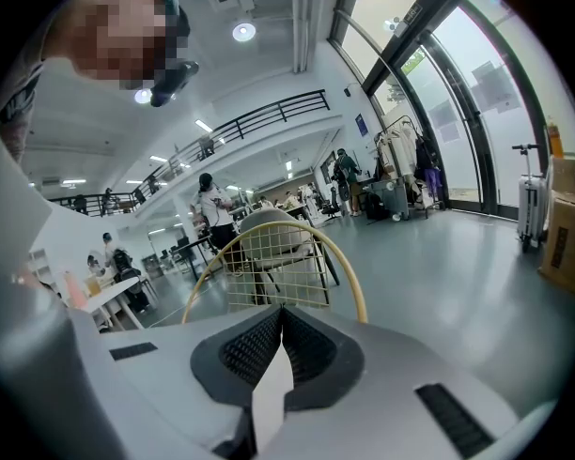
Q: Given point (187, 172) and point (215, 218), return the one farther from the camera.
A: point (187, 172)
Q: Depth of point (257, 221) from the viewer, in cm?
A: 73 centimeters
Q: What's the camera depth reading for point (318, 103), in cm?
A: 329 centimeters
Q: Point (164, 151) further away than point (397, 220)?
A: yes
